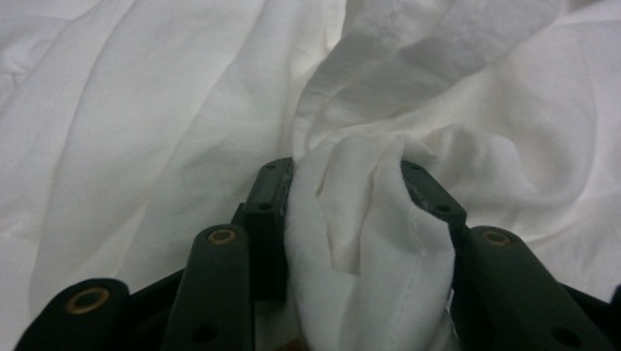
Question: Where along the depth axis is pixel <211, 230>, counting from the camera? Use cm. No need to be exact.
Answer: 7 centimetres.

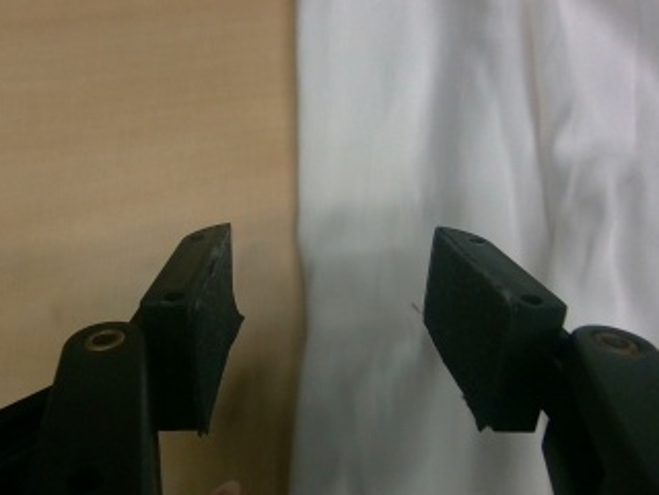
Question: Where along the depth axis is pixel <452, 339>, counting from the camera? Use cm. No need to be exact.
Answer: 10 centimetres.

